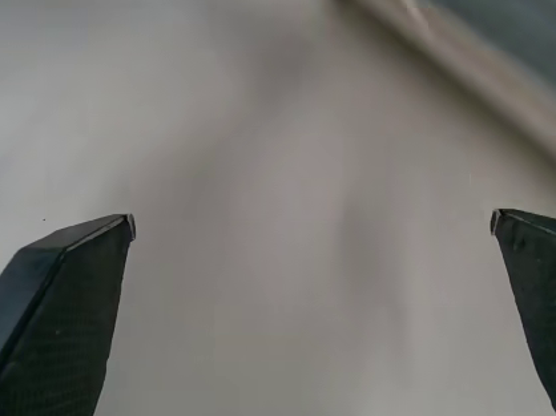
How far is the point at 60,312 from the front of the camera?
0.071 meters

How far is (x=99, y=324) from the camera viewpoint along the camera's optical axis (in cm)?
8.4

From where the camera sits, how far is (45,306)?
0.067 metres

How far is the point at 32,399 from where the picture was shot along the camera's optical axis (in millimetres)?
63

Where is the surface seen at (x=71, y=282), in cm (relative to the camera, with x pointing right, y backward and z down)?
(-2.9, -7.4, 1.0)

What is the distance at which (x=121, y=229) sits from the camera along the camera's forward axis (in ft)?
0.325

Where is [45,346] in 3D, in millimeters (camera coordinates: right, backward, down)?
(-29, -67, 17)

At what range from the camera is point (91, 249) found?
3.22 inches

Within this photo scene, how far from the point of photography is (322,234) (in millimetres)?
180

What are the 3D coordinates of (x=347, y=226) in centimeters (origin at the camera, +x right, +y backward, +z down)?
(2.5, -18.5, 0.7)

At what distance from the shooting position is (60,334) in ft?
0.231

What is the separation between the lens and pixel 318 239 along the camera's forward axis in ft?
0.582
